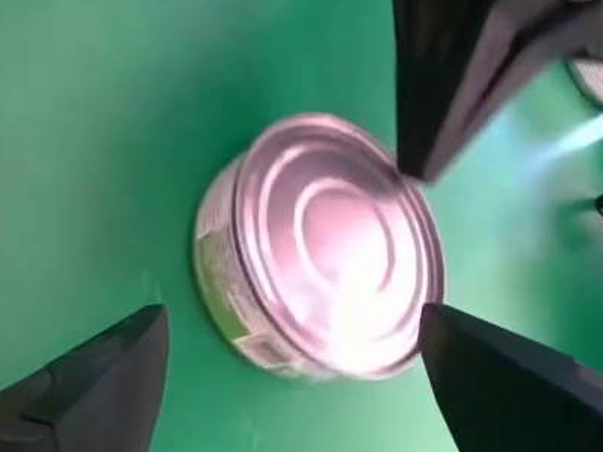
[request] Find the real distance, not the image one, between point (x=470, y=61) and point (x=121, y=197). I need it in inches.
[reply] Around 4.7 in
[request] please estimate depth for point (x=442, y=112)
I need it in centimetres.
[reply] Around 17.1 cm
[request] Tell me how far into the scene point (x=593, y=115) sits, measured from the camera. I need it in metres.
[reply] Around 0.423 m
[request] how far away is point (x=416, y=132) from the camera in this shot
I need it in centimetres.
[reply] Around 17.7 cm
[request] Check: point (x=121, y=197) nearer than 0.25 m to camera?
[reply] Yes
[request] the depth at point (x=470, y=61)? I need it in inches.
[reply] Around 6.4 in
